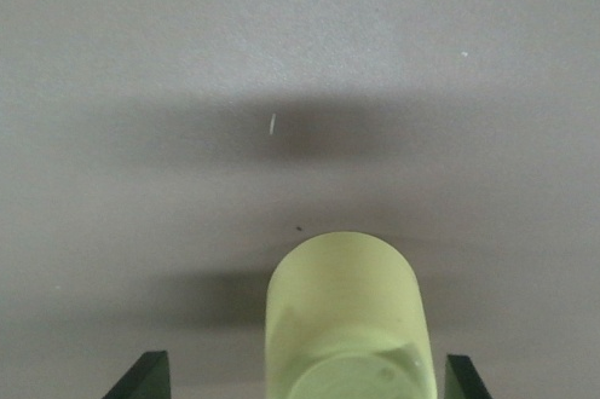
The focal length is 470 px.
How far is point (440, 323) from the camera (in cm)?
23.6
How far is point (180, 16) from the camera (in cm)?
20.3
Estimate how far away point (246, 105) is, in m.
0.212
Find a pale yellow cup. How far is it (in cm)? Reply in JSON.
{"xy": [347, 360], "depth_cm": 14.3}
